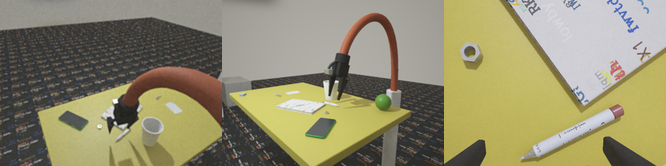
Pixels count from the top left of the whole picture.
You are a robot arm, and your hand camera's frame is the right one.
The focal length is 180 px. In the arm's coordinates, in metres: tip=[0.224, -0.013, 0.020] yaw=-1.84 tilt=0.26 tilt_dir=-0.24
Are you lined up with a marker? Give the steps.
Marker: at (574, 132)
Going straight down, the gripper lands at: (544, 134)
Offset right in the picture ≈ 0.027 m
Offset up in the picture ≈ 0.003 m
Picture right, in the arm's axes = (cos(yaw), sin(yaw)) = (cos(-1.84), sin(-1.84)) = (-0.266, -0.964)
Picture up, in the arm's axes = (-sin(yaw), cos(yaw)) = (0.964, -0.266)
Move = offset right · picture right + offset up · picture up = 0.027 · (-0.266, -0.964) + 0.003 · (0.964, -0.266) = (-0.004, -0.027) m
New position = tip + move = (0.224, -0.013) + (-0.004, -0.027) = (0.220, -0.040) m
Length of the move = √((-0.004)² + (-0.027)²) = 0.027 m
Lined up (within 0.02 m)? 0.027 ≥ 0.02, so no
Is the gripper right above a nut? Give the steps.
Nut: at (467, 50)
Going straight down, the gripper lands at: (544, 134)
Offset right in the picture ≈ -0.068 m
Offset up in the picture ≈ 0.079 m
Picture right, in the arm's axes = (cos(yaw), sin(yaw)) = (cos(-1.84), sin(-1.84)) = (-0.266, -0.964)
Picture up, in the arm's axes = (-sin(yaw), cos(yaw)) = (0.964, -0.266)
Move = offset right · picture right + offset up · picture up = -0.068 · (-0.266, -0.964) + 0.079 · (0.964, -0.266) = (0.094, 0.045) m
New position = tip + move = (0.224, -0.013) + (0.094, 0.045) = (0.318, 0.032) m
Length of the move = √(0.094² + 0.045²) = 0.104 m
Lined up (within 0.02 m)? 0.104 ≥ 0.02, so no
